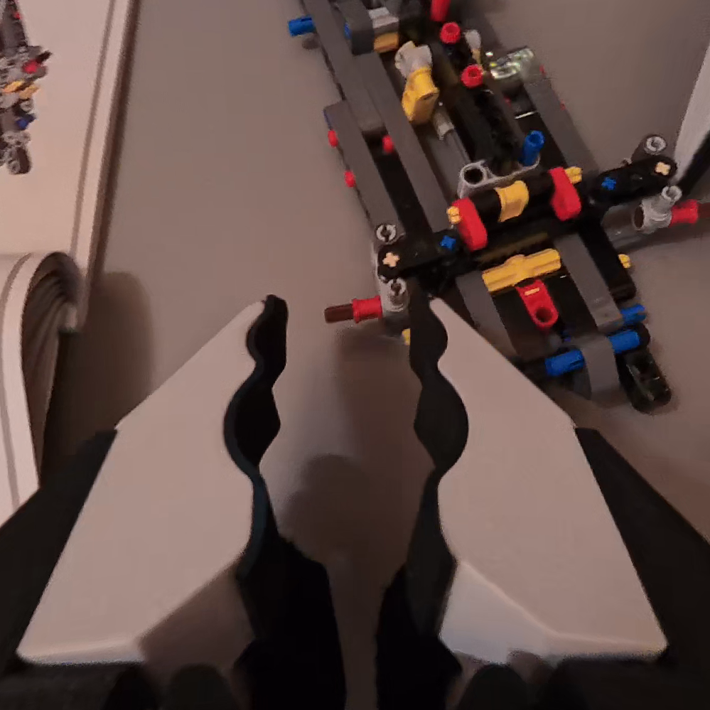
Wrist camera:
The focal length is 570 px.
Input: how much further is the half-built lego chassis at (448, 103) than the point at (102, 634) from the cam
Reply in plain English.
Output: How much farther the half-built lego chassis at (448, 103) is than the point at (102, 634) from the camera: 4.6 inches.
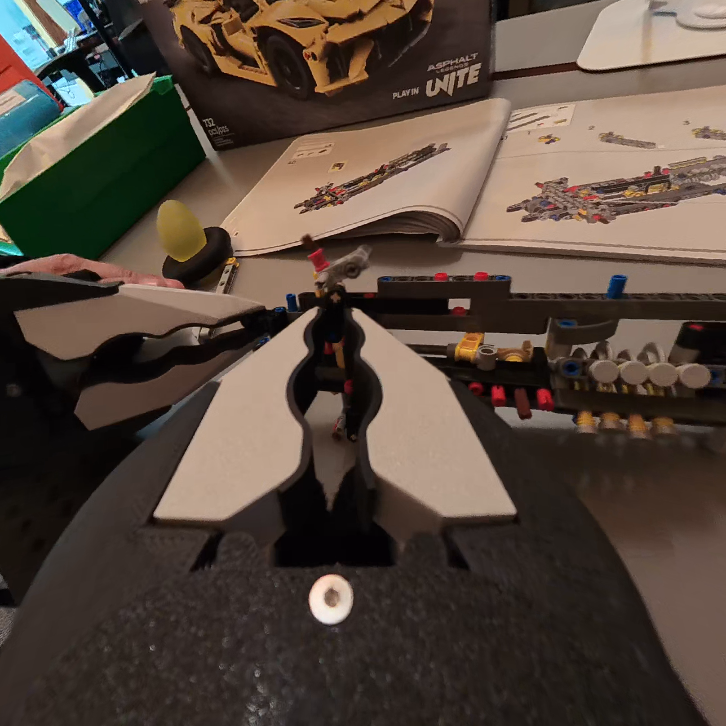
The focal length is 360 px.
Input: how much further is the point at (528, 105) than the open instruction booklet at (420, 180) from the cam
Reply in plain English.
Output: How much farther the point at (528, 105) is than the open instruction booklet at (420, 180) from the camera: 2.5 inches.
